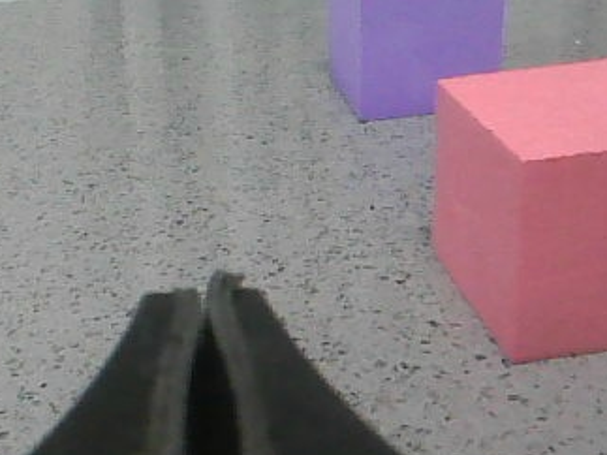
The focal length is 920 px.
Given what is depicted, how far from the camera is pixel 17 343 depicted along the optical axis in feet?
0.866

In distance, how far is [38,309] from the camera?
279 mm

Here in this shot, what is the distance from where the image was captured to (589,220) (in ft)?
0.778

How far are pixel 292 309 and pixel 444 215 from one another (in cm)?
5.5

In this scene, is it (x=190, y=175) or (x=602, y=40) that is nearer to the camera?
(x=190, y=175)

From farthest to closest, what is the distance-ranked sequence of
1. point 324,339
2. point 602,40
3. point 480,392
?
point 602,40
point 324,339
point 480,392

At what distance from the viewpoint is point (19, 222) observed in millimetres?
327

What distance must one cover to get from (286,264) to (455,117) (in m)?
0.073

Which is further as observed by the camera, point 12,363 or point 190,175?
point 190,175

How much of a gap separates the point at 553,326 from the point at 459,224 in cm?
4.0

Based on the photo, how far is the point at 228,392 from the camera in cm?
9.6

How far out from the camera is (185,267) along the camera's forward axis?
29.8cm

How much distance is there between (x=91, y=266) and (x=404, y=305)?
10.2 centimetres

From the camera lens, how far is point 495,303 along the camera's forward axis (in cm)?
25.8

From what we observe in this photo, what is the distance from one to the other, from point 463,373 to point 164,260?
0.340 ft

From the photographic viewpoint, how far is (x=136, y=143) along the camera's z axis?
386mm

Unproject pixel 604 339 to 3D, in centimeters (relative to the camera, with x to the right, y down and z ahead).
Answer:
(7.7, 2.8, 25.5)

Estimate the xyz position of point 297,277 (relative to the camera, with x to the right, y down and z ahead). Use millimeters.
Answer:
(-2, 15, 292)

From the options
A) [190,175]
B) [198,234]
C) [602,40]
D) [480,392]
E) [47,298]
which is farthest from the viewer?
[602,40]

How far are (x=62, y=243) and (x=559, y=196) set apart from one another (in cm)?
16.5

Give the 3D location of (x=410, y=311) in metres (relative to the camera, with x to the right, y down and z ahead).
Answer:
(0.030, 0.024, 0.274)

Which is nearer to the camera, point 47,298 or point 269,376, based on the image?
point 269,376

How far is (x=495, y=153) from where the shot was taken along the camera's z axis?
242 mm
